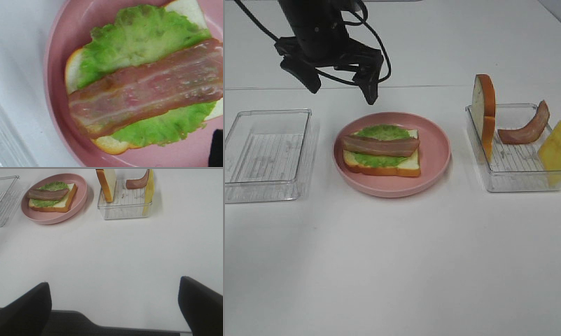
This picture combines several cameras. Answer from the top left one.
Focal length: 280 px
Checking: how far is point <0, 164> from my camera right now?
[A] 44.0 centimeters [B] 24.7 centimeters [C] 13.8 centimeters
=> [B]
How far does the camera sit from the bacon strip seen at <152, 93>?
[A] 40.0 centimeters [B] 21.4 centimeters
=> [B]
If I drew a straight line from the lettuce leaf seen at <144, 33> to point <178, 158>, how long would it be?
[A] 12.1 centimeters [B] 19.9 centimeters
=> [A]
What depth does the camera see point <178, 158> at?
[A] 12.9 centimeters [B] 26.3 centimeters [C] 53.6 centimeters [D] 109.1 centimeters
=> [B]
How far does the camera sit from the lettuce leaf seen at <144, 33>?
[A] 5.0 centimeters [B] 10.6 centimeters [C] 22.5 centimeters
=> [C]
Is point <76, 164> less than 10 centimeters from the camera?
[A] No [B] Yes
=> [A]
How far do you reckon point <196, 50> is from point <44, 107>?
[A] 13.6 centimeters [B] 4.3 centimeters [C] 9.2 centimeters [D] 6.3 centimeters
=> [A]
